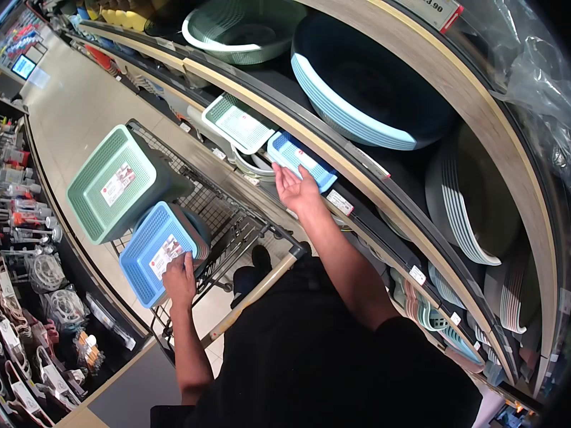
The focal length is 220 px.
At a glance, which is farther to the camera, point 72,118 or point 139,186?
point 72,118

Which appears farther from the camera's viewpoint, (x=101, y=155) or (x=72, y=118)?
(x=72, y=118)

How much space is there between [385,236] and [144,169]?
80.8 centimetres

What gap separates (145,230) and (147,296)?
20.1 cm

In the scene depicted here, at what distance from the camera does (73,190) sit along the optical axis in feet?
1.448

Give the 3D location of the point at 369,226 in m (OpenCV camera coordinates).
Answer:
(0.289, 0.041, 0.713)

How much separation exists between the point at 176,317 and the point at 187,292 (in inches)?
2.73

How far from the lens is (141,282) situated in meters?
0.549

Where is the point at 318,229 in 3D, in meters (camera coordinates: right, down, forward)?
(0.065, 0.030, 0.431)

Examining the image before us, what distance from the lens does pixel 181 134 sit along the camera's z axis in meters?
1.379

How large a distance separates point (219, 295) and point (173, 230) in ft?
2.649

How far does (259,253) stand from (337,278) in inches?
39.65

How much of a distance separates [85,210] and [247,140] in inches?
23.41

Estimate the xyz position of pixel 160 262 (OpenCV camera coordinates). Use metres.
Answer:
(-0.376, 0.149, 0.576)

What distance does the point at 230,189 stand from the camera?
1.408 meters

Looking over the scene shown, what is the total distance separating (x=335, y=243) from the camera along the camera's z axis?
0.411m

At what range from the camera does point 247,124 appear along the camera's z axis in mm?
697

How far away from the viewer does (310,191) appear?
1.517 ft

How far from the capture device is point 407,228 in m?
0.403

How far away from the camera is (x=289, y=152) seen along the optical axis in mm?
619
